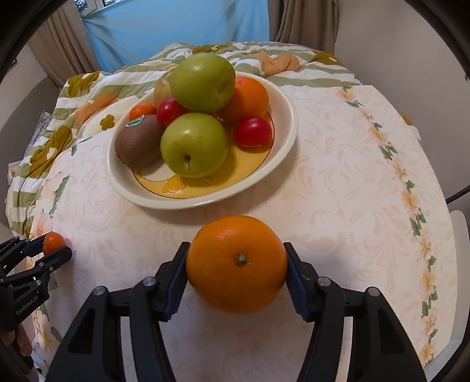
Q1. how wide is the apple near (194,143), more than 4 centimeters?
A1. Yes

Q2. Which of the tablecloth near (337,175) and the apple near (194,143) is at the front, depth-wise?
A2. apple

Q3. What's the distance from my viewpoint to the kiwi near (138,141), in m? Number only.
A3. 0.141

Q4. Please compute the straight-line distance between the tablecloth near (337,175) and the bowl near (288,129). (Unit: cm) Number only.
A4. 6.6

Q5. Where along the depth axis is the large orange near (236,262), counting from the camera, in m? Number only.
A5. 0.081

